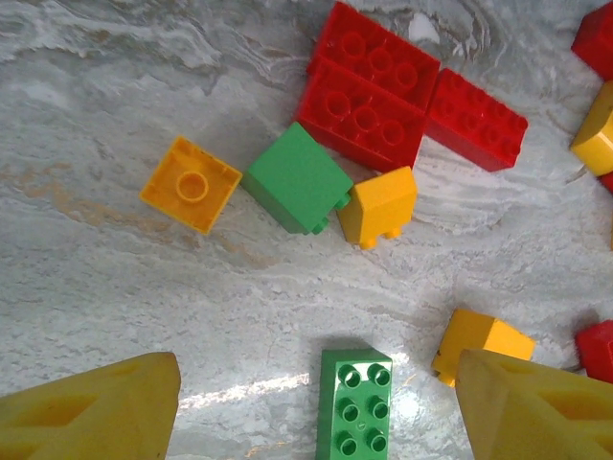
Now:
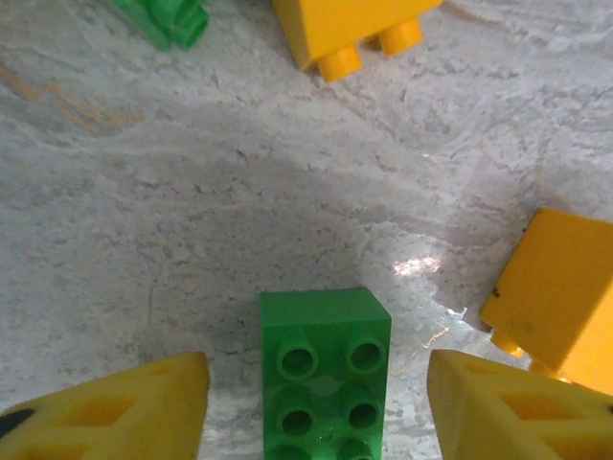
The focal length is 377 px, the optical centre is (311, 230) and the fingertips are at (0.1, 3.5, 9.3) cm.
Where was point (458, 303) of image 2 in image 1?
[420, 359]
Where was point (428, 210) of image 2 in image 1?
[403, 308]
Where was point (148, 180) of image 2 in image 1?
[276, 290]
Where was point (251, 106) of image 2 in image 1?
[325, 257]
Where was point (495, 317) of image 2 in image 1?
[440, 365]
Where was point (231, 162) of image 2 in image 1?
[314, 283]
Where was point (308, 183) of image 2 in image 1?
[349, 293]
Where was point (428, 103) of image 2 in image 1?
[402, 257]
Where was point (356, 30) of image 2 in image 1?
[380, 230]
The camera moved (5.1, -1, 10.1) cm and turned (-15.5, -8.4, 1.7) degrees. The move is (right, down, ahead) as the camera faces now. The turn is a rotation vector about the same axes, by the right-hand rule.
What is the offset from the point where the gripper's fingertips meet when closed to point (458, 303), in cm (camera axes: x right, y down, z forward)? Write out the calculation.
Match in image 1: (420, 359)
Lens distortion: small
Without the rotation = (420, 359) rotated by (15.5, 8.4, -1.7) degrees = (478, 252)
Parallax in y = 252 − 303 = -51 px
Pixels from centre = 252 − 230 = 22 px
Depth = (focal length × move down − pixels from centre × move ahead) / parallax = (377 × (-1) − 22 × 10.1) / (-51) = (-377 − 222.2) / (-51) = -599.2 / (-51) = 11.7 cm
Right of the camera = (x − centre x) × depth / focal length = (458 − 311) × 11.7 / 377 = 4.6 cm
Down from the camera = (y − centre y) × depth / focal length = (303 − 230) × 11.7 / 377 = 2.3 cm
Offset = (right, down, depth) − fingertips = (4.6, 2.3, 11.7) − (0.1, 3.5, 9.3) = (4.5, -1.2, 2.4) cm
If I closed now, would that point be between the fingertips? no
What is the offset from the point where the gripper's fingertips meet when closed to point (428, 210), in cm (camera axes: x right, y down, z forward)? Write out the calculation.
Match in image 1: (403, 308)
Lens distortion: small
Without the rotation = (403, 308) rotated by (15.5, 8.4, -1.7) degrees = (463, 202)
Parallax in x = 463 − 428 = 35 px
Pixels from centre = 463 − 311 = 152 px
Depth = (focal length × move right − pixels from centre × move ahead) / parallax = (377 × 5.1 − 152 × 10.1) / 35 = (1922.7 − 1535.2) / 35 = 387.5 / 35 = 11.1 cm
Right of the camera = (x − centre x) × depth / focal length = (428 − 311) × 11.1 / 377 = 3.4 cm
Down from the camera = (y − centre y) × depth / focal length = (210 − 230) × 11.1 / 377 = -0.6 cm
Offset = (right, down, depth) − fingertips = (3.4, -0.6, 11.1) − (0.1, 3.5, 9.3) = (3.3, -4.1, 1.8) cm
If I closed now, would that point be between the fingertips? no
